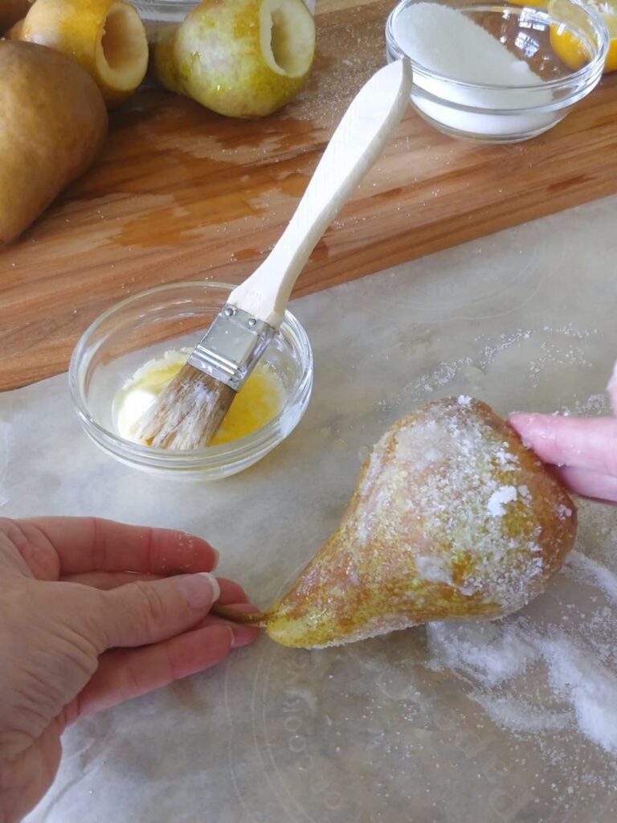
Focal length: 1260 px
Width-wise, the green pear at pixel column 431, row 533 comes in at 68mm.
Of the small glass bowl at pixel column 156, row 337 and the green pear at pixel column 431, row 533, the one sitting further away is the small glass bowl.
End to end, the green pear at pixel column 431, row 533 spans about 105mm.
